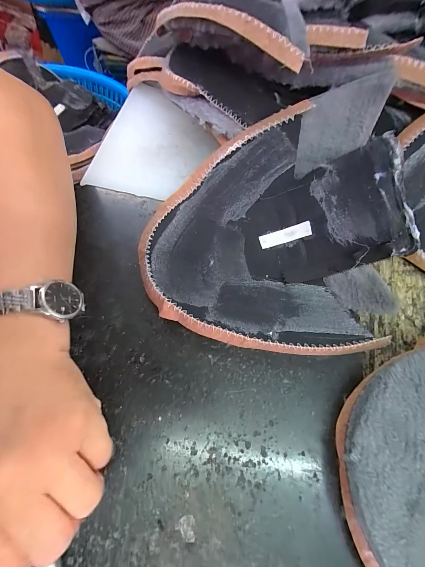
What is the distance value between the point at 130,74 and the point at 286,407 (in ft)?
1.497

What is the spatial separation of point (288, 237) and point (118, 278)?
6.46 inches

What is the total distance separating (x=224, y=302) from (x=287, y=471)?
0.132m

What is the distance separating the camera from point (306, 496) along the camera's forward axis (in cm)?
17.7

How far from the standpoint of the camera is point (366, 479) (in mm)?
160

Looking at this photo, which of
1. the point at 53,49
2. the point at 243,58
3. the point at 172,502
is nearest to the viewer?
the point at 172,502

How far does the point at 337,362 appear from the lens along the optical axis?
210mm

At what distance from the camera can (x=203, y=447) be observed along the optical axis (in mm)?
185

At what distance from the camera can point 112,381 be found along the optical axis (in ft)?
0.642

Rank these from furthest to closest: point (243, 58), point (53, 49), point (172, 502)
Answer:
1. point (53, 49)
2. point (243, 58)
3. point (172, 502)

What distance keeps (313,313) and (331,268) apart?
0.045 metres

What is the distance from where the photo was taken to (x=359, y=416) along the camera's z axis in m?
0.177

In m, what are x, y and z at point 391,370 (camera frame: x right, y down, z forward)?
(0.139, 0.067, 0.187)

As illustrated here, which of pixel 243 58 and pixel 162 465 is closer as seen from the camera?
pixel 162 465

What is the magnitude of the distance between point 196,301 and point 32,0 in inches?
61.61

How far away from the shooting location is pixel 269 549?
0.166 m

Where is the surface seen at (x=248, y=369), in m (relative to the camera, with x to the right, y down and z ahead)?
(0.030, 0.071, 0.205)

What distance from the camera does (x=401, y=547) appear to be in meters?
0.147

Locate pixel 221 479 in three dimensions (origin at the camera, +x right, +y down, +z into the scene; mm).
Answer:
(7, 139, 178)

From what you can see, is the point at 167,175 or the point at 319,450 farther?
the point at 167,175

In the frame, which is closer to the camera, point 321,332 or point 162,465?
point 162,465

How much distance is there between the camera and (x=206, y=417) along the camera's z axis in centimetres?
19.1

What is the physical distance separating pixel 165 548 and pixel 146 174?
32.1 cm
